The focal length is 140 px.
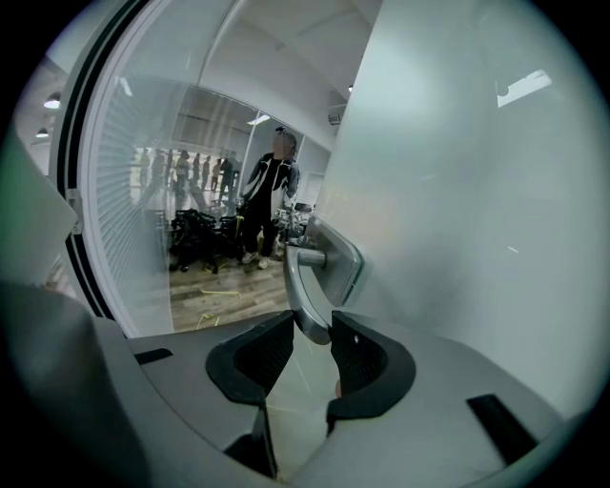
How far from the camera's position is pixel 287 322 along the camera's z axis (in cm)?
8.9

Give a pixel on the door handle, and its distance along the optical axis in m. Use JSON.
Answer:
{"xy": [296, 292], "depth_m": 0.105}

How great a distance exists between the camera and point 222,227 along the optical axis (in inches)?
81.41

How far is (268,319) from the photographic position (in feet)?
0.266

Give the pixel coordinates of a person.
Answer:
[267, 205]

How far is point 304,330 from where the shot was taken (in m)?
0.096

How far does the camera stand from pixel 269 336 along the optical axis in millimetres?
72
